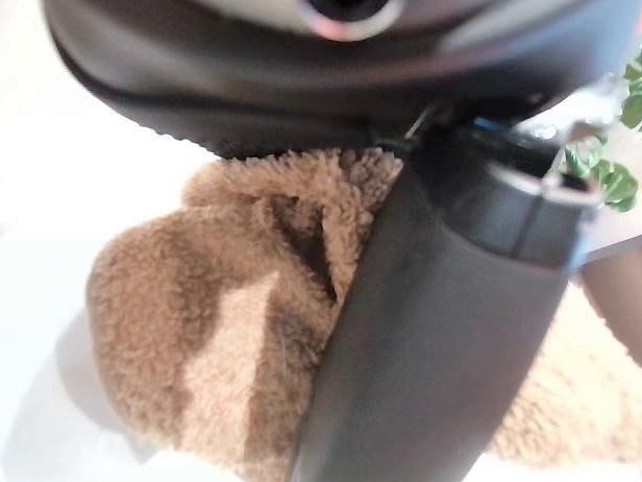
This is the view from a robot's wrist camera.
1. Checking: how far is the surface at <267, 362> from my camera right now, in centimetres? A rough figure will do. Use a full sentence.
The distance between the lens and the surface at <267, 362> is 8 cm.
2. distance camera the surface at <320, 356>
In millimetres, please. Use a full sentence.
The surface at <320, 356> appears at a camera distance of 74 mm.
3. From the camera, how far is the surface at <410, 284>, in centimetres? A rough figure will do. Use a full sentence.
The range from the camera to the surface at <410, 284> is 5 cm.
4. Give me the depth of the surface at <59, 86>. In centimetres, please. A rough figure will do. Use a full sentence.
The depth of the surface at <59, 86> is 12 cm.
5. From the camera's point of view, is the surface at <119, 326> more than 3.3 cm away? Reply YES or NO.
YES.
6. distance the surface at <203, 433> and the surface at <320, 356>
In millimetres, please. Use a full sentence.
The distance separating the surface at <203, 433> and the surface at <320, 356> is roughly 33 mm.
